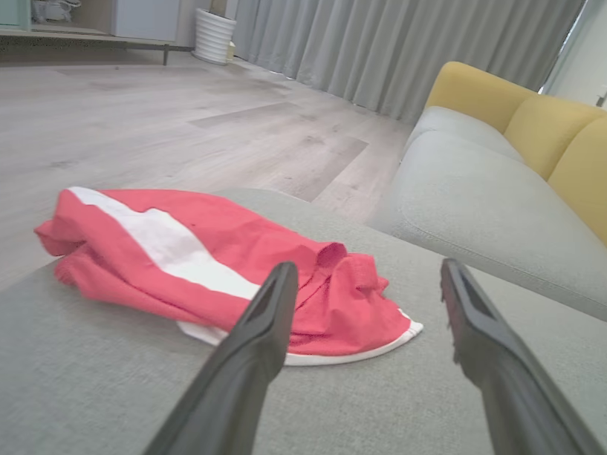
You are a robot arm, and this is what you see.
(1) In this picture, how far from the camera is the spot at (573, 159)?
Solution: 125.6 cm
(2) How far is the spot at (528, 252) from me, looking through this camera?
Solution: 60.0 cm
(3) Estimate the distance from the camera to the spot at (570, 320).
Solution: 38.6 cm
(4) Are the camera and the spot at (473, 314) more than 4.1 cm apart?
Solution: yep
